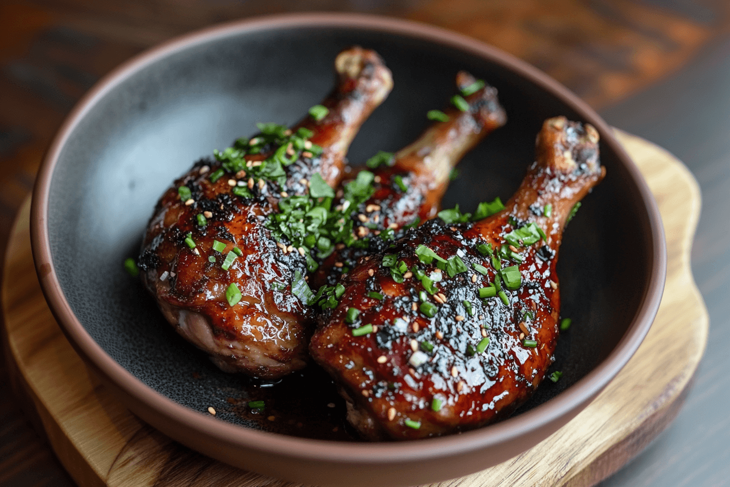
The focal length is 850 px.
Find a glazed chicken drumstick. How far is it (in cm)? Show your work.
Position in the image: (237, 240)
Edges: (193, 342), (354, 47)
Apparent size = √((354 − 193)² + (342 − 47)²) = 336 px
Physical size ≈ 11.6 cm
Depth = focal length × physical size / apparent size = 850 × 11.6 / 336 = 29.3 cm
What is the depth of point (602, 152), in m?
0.33
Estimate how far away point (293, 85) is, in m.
0.38
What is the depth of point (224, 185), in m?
0.31
